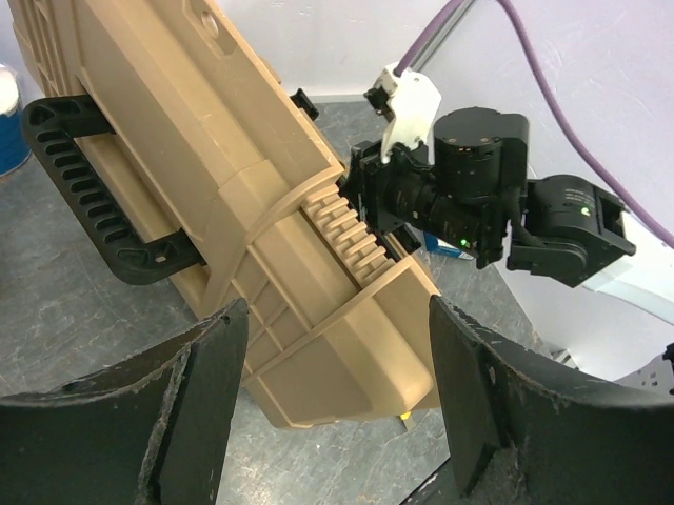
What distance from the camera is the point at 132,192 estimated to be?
0.29m

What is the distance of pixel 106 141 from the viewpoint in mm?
307

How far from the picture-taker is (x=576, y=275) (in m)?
0.33

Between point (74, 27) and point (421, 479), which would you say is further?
point (421, 479)

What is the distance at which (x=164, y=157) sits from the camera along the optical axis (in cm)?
23.8

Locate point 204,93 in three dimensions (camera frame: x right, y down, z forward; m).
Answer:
(-0.072, -0.083, 0.213)

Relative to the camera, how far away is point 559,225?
0.31 metres

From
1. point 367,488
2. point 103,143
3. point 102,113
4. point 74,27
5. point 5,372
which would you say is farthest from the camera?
point 367,488

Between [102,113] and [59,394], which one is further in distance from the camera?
[102,113]

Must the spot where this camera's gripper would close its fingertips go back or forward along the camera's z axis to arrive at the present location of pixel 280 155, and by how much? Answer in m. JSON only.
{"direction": "forward", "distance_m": 0.055}

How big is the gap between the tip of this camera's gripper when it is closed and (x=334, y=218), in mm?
62

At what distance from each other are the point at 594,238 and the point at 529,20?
665 mm

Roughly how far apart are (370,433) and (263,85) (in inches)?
20.82

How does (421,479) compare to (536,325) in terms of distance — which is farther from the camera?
(536,325)

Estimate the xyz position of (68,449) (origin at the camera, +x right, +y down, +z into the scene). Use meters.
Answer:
(-0.035, 0.025, 0.053)

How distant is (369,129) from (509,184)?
0.66 meters

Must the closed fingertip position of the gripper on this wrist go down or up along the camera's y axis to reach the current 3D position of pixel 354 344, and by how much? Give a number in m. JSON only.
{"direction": "down", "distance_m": 0.023}

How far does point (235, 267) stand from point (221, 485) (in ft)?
1.22

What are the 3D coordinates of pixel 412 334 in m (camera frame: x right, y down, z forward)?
(0.033, 0.038, 0.196)

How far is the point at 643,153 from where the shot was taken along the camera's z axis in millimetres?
695

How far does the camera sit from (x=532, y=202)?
338 mm

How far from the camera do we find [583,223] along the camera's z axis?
30.6 cm

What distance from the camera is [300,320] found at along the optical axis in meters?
0.20

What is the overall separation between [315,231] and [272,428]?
0.42m

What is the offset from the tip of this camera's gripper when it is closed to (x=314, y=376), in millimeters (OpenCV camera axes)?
(-14, 48, 80)

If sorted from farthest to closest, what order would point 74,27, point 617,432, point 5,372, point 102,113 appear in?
point 5,372 → point 102,113 → point 74,27 → point 617,432

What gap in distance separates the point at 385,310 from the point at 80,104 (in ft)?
0.81
